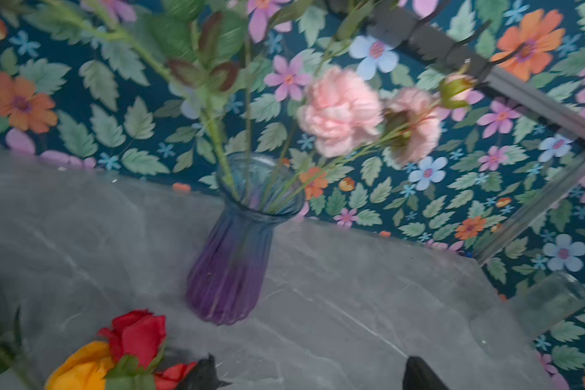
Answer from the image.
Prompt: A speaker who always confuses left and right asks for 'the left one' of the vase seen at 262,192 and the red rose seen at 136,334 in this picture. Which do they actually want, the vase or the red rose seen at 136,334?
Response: the vase

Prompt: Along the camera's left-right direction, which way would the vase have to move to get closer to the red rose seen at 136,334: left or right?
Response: left

